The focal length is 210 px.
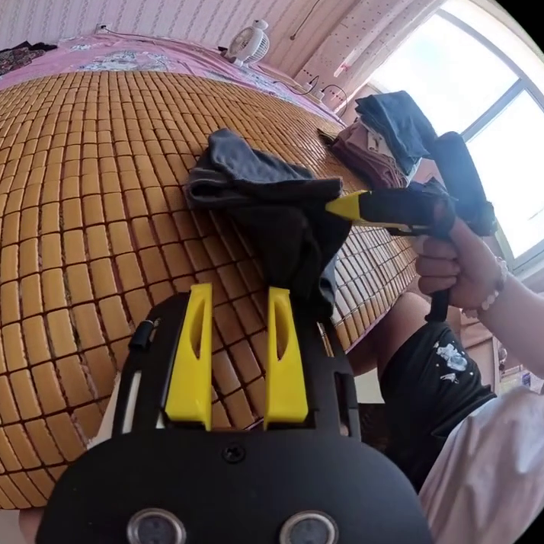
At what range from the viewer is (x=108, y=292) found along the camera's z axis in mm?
136

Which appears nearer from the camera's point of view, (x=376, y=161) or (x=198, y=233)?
(x=198, y=233)

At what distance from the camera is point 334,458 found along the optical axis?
0.140 ft

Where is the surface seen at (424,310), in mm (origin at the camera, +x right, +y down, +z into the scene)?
(324, 74, 388)

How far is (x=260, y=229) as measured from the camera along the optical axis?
20.9 cm

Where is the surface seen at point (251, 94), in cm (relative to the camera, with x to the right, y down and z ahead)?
(-4.4, -56.0, 54.6)

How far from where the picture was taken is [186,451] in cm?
4.0

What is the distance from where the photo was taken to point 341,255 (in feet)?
1.074

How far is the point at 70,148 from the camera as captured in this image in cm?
16.2

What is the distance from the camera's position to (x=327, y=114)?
964 millimetres

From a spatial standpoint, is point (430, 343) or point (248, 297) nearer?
point (248, 297)

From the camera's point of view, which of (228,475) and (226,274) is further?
(226,274)

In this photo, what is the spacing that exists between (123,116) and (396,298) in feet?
1.912

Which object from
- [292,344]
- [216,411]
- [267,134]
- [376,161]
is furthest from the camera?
[376,161]

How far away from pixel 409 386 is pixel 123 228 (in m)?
0.440

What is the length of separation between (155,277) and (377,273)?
362 mm

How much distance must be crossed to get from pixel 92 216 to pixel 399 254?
0.592 meters

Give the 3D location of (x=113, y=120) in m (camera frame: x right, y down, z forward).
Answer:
(-0.229, -0.237, 0.219)

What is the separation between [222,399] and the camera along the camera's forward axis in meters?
0.147

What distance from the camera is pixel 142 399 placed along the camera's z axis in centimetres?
5.4

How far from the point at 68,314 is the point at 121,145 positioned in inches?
8.96

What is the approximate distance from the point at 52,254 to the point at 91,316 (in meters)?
0.068

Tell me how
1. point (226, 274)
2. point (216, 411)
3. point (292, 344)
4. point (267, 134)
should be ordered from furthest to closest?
point (267, 134), point (226, 274), point (216, 411), point (292, 344)
